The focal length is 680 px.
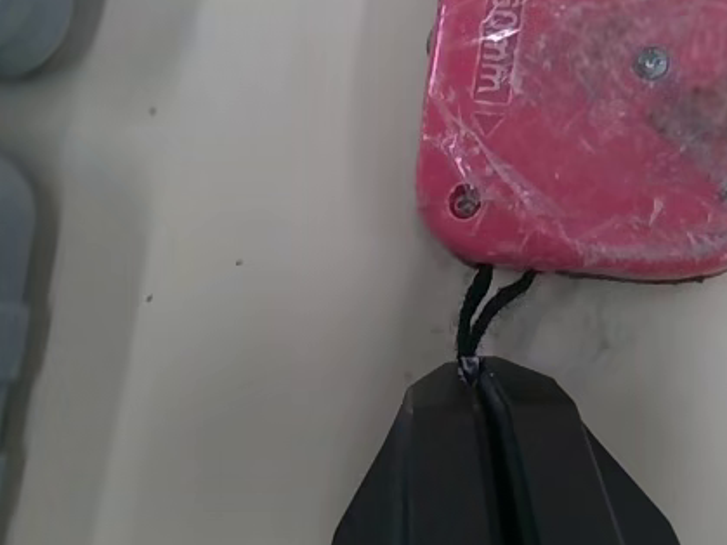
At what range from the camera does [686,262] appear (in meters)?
0.09

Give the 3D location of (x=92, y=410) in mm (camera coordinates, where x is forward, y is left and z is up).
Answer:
(114, 45, -23)

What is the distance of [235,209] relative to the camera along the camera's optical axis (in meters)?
0.11

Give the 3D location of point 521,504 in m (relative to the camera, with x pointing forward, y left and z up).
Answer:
(0.063, -0.015, -0.022)

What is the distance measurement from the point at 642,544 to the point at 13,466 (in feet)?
0.34

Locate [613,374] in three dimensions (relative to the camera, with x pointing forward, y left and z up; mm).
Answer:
(99, -37, -15)

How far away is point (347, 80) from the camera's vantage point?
0.11m

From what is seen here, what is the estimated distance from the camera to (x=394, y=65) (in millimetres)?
110

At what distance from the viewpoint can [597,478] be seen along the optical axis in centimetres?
6.8

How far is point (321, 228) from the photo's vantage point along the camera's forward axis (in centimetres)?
11.0

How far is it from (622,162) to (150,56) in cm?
7.8

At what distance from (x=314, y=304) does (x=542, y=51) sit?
1.97 inches

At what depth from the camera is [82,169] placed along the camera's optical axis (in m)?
0.12

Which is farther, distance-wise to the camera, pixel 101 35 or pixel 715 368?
pixel 101 35

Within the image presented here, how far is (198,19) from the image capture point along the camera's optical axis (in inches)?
4.61

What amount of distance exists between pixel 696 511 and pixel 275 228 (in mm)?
78

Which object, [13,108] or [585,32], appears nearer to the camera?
[585,32]

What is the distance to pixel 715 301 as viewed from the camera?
0.10 meters

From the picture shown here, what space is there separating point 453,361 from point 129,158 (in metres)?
0.06
